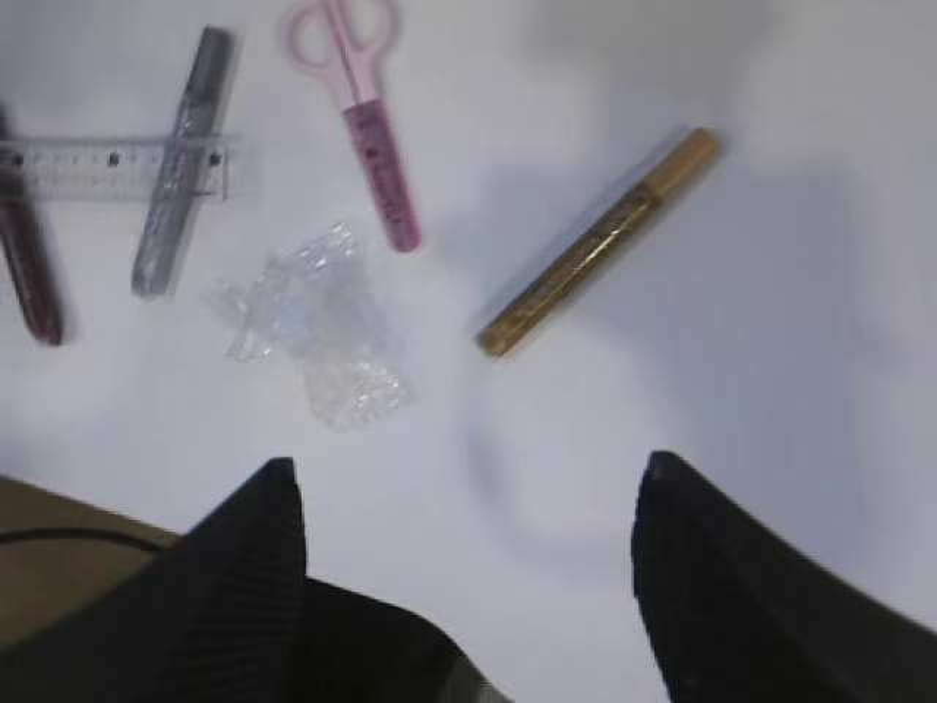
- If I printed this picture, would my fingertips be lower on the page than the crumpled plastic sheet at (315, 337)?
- Yes.
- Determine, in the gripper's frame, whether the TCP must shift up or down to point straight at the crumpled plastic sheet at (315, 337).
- For pointing at the crumpled plastic sheet at (315, 337), the required vertical shift in the end effector's frame is down.
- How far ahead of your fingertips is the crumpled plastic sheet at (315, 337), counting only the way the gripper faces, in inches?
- The crumpled plastic sheet at (315, 337) is 7.7 in ahead.
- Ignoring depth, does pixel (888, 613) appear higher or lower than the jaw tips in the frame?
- In the frame, pixel (888, 613) appears lower than the jaw tips.
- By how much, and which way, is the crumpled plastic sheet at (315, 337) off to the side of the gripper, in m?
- 0.064 m to the left, approximately.
